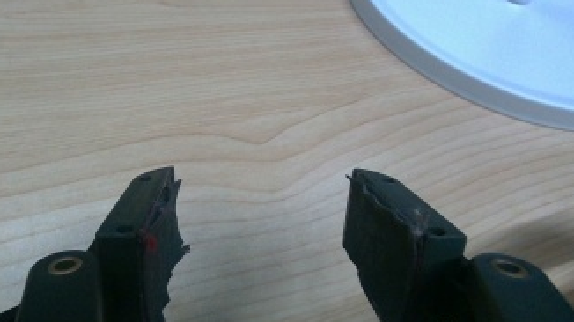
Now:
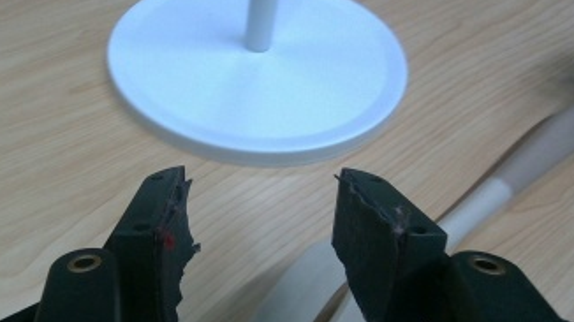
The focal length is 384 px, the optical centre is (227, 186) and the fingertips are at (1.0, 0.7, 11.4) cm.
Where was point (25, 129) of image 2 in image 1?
[263, 14]
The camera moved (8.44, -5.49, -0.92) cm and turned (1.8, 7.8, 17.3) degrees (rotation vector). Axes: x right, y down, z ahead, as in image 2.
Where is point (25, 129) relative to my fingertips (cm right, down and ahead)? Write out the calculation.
Match in image 1: (263, 14)
Lens distortion: small
With the camera's turn undone = (263, 14) rotated by (-1.8, -7.8, -17.3) degrees = (161, 32)
Parallax in x = 161 − 25 = 136 px
Pixels from centre = 161 − 227 = -66 px
Depth = (focal length × move right − pixels from centre × move ahead) / parallax = (384 × 8.44 − (-66) × (-0.92)) / 136 = (3240.96 − 60.72) / 136 = 3180.24 / 136 = 23.4 cm
Right of the camera = (x − centre x) × depth / focal length = (25 − 227) × 23.4 / 384 = -12.3 cm
Down from the camera = (y − centre y) × depth / focal length = (129 − 186) × 23.4 / 384 = -3.5 cm
From the fingertips = (right, down, depth) − fingertips = (-12.3, -3.5, 23.4) − (1.0, 0.7, 11.4) = (-13.3, -4.2, 12.0) cm
Between the fingers? no
